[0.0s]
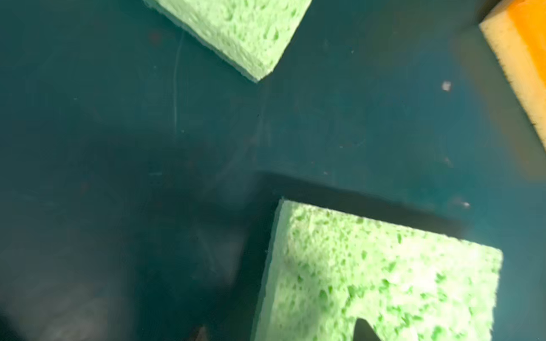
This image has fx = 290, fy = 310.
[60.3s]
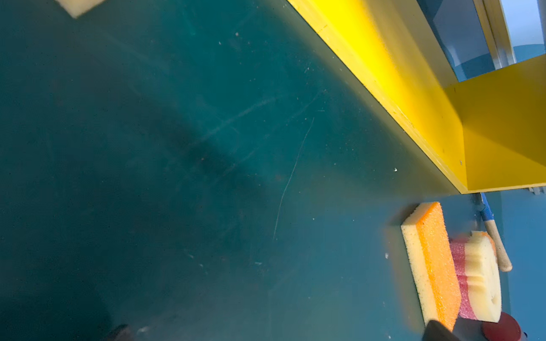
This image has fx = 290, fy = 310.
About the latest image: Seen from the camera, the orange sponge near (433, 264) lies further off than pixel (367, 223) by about 0.041 metres.
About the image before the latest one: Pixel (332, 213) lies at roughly 0.108 metres from the camera.
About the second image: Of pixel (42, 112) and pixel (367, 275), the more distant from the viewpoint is pixel (367, 275).
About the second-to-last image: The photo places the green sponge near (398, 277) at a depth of 0.115 metres.
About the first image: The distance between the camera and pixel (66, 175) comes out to 0.099 metres.
